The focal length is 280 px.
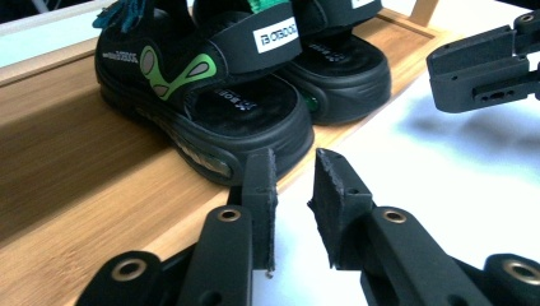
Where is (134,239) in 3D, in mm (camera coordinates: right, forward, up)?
(-67, 136, -42)

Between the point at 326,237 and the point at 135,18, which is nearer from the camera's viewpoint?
the point at 326,237

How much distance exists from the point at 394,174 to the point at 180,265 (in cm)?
14.6

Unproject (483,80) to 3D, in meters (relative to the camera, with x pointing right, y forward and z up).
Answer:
(0.107, 0.138, 0.036)

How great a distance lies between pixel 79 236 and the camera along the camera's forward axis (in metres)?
0.136

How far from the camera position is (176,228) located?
5.32 inches

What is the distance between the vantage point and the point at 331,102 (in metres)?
0.165

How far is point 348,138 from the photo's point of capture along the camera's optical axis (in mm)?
188

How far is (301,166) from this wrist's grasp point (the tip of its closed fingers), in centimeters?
4.9

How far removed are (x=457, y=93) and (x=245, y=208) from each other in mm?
136

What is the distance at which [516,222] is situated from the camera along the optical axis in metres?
0.152

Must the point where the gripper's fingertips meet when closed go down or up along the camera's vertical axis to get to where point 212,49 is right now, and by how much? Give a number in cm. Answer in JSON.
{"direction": "up", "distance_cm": 5.1}

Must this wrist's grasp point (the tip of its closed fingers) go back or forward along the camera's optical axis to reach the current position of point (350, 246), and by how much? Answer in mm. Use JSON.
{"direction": "back", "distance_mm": 35}

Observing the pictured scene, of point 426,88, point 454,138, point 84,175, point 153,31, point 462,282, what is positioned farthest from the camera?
point 426,88

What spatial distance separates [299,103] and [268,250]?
0.089 metres

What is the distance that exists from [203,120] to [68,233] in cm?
8.8

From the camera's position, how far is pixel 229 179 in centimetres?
14.1

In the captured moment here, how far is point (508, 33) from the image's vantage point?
0.468ft

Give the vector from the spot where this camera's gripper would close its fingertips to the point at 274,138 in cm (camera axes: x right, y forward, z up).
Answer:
(-0.7, 2.2, 1.5)

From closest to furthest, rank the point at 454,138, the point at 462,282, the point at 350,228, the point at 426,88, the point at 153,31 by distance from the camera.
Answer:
the point at 462,282
the point at 350,228
the point at 153,31
the point at 454,138
the point at 426,88

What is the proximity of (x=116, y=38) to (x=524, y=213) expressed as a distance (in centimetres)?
25.2

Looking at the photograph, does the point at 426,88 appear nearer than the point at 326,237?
No

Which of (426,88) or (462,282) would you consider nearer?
(462,282)

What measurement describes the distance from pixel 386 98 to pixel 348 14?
0.190ft

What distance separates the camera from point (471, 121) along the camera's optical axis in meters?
0.202

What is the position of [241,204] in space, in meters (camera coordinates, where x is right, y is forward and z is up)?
(-0.009, 0.083, -0.015)

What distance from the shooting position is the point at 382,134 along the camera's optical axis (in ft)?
0.630
